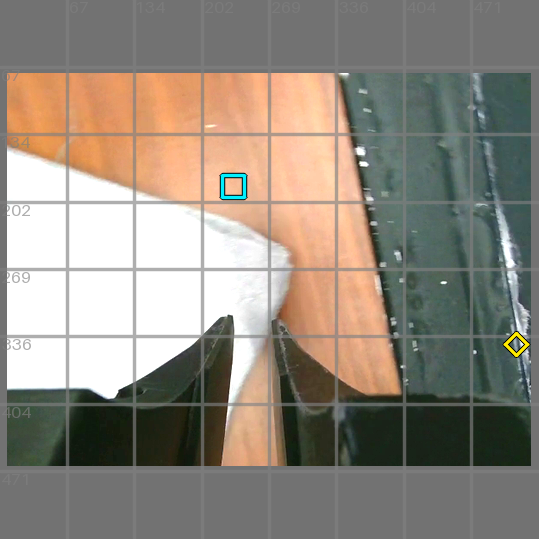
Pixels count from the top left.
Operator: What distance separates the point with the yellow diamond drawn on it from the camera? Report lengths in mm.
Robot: approximately 172 mm
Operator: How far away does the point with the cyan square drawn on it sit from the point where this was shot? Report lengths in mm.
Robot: approximately 184 mm
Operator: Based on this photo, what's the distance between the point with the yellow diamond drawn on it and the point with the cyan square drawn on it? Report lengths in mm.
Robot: approximately 170 mm
